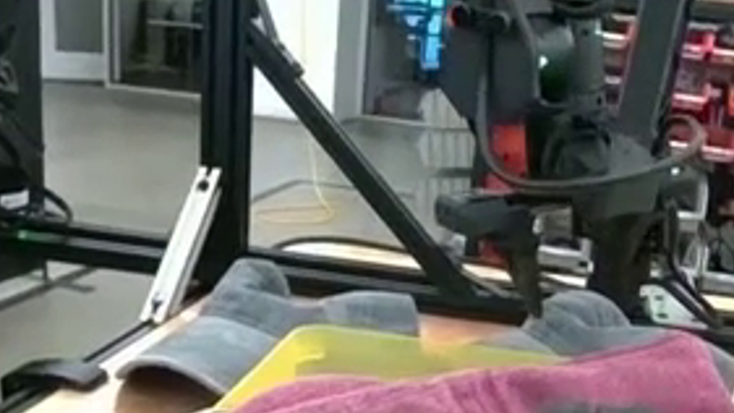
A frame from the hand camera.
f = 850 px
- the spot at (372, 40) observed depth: 4.92 meters.
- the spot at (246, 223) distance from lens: 0.78 meters.
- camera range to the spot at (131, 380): 0.59 meters.
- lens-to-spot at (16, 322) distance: 2.84 meters.
